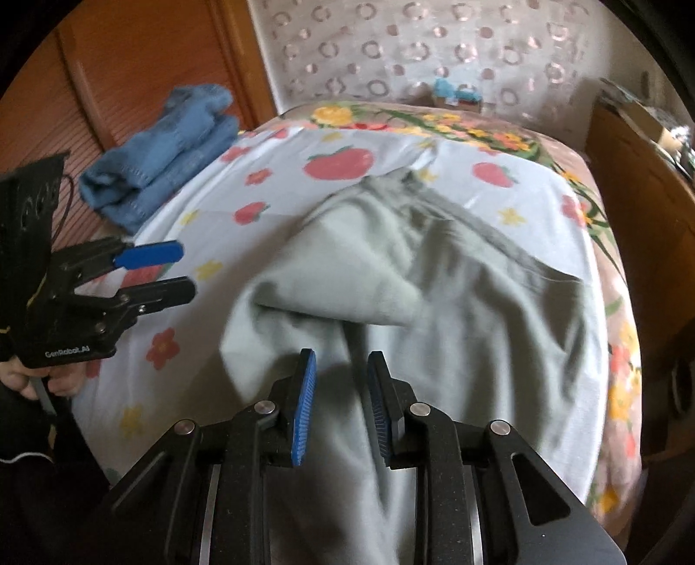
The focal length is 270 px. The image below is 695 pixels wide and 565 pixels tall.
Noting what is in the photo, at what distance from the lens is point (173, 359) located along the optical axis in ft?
0.528

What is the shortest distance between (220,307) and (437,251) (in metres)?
0.158

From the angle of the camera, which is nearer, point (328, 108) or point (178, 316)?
point (178, 316)

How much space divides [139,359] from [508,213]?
331 mm

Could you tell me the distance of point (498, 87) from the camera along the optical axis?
113.4 cm

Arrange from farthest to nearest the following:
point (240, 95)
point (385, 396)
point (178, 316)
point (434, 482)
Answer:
point (240, 95) > point (178, 316) > point (385, 396) > point (434, 482)

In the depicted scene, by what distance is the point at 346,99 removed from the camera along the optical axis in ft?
5.538

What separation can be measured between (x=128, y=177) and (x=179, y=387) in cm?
26.8

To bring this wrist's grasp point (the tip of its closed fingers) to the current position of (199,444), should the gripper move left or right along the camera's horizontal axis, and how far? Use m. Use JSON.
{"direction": "left", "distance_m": 0.042}

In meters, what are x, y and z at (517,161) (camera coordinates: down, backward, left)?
(-0.151, -0.241, -0.212)

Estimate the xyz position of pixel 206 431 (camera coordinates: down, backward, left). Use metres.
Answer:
(0.044, -0.067, 0.041)

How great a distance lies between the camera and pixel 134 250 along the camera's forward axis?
16.2 centimetres

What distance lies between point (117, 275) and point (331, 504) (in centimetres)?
31.4

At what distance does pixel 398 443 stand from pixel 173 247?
20.6 cm

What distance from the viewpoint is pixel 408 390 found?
0.090 m

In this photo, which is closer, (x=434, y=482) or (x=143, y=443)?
(x=434, y=482)

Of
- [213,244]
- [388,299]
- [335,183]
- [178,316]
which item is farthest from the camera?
[335,183]

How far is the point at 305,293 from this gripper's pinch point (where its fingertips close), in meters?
0.039

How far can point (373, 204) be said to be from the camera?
0.625ft

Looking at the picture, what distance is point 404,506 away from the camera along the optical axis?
3.60 inches

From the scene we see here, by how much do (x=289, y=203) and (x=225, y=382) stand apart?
6.62 inches

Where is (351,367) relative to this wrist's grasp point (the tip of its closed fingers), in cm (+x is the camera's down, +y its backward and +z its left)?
(0.4, -0.3, -0.5)

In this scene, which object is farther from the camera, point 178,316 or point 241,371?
point 178,316

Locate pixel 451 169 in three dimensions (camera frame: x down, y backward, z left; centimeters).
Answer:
(-12.2, -24.0, -11.5)

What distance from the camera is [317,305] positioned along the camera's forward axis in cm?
12.9

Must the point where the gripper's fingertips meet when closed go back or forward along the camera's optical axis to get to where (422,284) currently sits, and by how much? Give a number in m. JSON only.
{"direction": "forward", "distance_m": 0.034}

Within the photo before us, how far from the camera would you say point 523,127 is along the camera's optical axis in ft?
4.080
